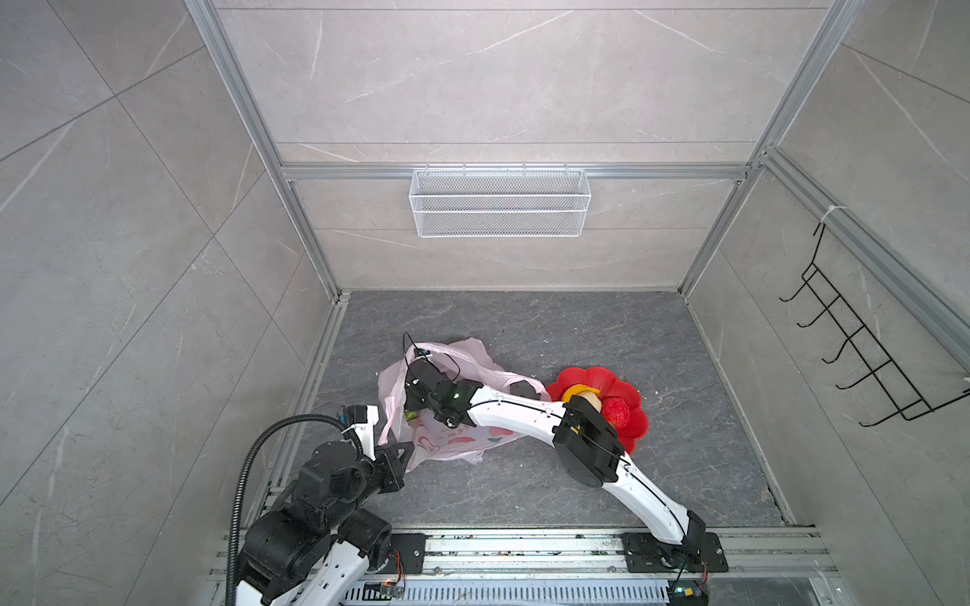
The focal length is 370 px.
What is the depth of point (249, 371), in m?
0.843
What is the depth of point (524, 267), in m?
1.201
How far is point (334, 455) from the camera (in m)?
0.485
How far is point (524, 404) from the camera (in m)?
0.624
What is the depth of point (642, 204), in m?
1.037
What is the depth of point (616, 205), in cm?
103.0
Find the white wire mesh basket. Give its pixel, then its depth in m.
(549, 206), 0.906 m
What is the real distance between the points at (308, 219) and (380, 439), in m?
0.733
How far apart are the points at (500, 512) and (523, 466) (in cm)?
11.3
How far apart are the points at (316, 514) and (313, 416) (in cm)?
13.3
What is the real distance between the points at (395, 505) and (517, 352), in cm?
49.7
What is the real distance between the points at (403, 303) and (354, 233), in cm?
26.0
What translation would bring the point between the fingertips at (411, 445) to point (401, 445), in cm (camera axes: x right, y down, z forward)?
-1.1, -1.0, -2.9
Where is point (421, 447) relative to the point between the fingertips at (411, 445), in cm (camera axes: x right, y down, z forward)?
0.5, 2.6, 6.6
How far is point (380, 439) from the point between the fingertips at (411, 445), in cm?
7.2
